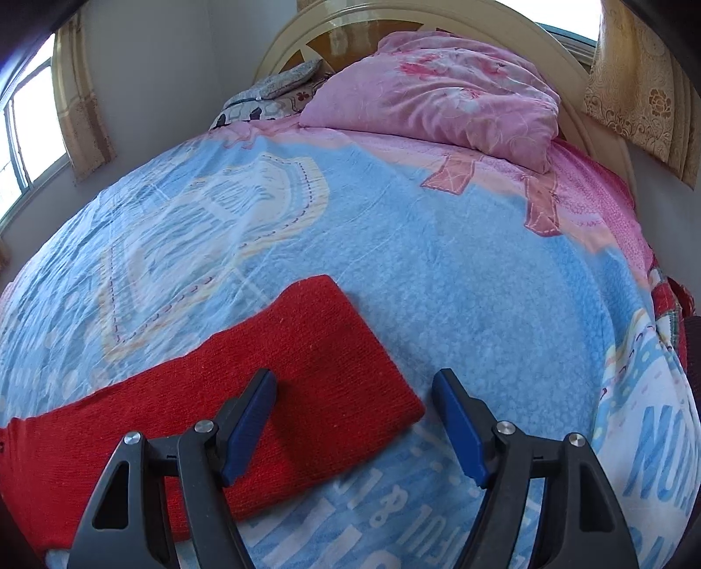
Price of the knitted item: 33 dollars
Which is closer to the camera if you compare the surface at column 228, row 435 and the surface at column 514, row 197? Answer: the surface at column 228, row 435
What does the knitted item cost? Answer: The knitted item costs 33 dollars.
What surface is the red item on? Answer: a bed with a blue cover
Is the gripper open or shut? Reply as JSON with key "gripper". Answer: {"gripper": "open"}
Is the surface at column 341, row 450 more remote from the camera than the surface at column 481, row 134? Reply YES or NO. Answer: NO
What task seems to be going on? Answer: handling or folding red knitted fabric
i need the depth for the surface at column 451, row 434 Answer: 8.5 cm
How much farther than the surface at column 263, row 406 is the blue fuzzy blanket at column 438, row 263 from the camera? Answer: 8.5 cm
